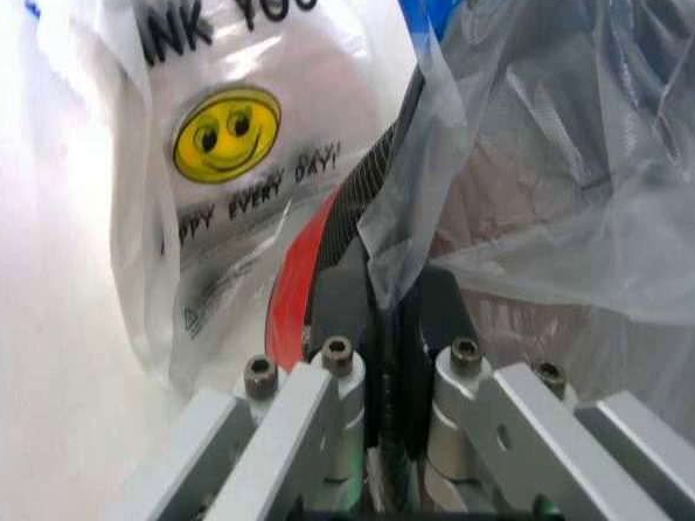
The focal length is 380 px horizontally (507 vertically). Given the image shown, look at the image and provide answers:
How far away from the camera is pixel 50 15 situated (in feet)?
0.795

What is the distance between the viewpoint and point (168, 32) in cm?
34.4

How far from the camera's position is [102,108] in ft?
0.834

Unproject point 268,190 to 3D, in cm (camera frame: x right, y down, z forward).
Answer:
(-8.8, -5.8, 42.2)

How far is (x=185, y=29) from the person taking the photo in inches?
13.81

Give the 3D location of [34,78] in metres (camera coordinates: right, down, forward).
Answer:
(-0.248, -0.108, 0.296)

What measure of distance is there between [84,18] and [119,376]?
10.93 inches

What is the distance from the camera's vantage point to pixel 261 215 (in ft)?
1.407

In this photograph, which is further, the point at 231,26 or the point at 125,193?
the point at 231,26

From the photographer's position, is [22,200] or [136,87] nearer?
[136,87]

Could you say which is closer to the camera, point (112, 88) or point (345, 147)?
point (112, 88)

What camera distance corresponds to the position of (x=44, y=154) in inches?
12.33

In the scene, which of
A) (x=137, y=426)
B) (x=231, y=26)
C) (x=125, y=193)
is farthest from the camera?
(x=137, y=426)

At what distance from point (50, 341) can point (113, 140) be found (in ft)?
0.608

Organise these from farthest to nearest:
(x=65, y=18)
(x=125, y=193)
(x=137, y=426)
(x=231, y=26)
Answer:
(x=137, y=426)
(x=231, y=26)
(x=125, y=193)
(x=65, y=18)

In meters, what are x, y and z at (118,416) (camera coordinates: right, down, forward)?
(-0.253, 0.130, 0.414)

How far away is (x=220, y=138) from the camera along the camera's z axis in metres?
0.387

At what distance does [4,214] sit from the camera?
0.305m

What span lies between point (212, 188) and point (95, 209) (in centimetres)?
10.6

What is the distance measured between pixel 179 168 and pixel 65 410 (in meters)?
0.216

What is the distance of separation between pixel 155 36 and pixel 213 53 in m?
0.050

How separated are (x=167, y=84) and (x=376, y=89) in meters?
0.211

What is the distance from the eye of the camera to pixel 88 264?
0.356 m
